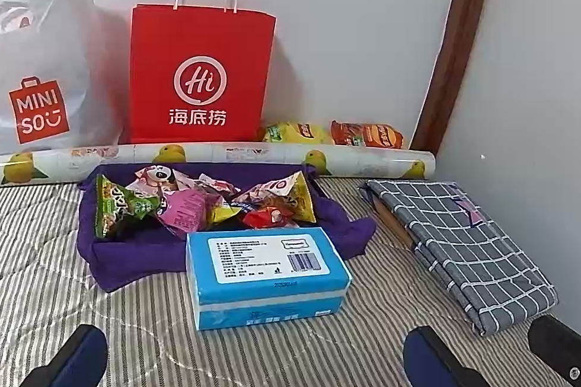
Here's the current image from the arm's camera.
Prompt: If the robot picked up the blue box seen at x=256, y=275, would it need to carry it left or right to reach the purple cloth seen at x=150, y=251?
Response: Left.

Prompt: Does the blue box seen at x=256, y=275 have a width below 20 centimetres? Return a boolean.
Response: True

Prompt: Hey, the place where the blue box seen at x=256, y=275 is: how would the red paper bag seen at x=197, y=61 have to move to get there, in the camera's left/right, up/down and forward/back? (Unit: centimetres)
Response: 9.2 centimetres right; 30.4 centimetres down; 18.6 centimetres back.

